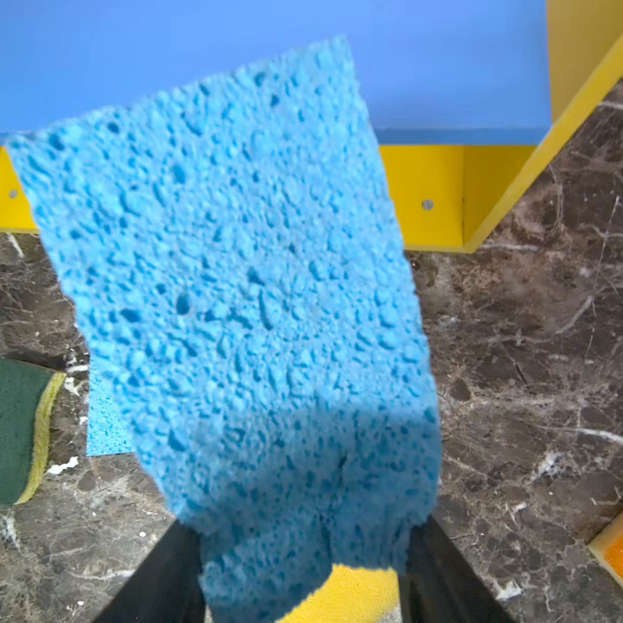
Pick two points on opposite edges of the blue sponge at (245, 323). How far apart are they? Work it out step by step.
True size ≈ 10.4 cm
Edges: (175, 90), (323, 580)
Size in the image = √((323 − 175)² + (580 − 90)²) = 512 px
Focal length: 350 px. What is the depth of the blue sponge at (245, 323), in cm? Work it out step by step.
Distance from the camera = focal length × true size / size in the image = 350 × 10.4 / 512 = 7.1 cm
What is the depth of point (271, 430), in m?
0.075
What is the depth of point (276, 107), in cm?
6.8
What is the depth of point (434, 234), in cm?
30.5
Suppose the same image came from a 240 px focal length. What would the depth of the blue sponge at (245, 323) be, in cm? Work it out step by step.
Distance from the camera = focal length × true size / size in the image = 240 × 10.4 / 512 = 4.9 cm
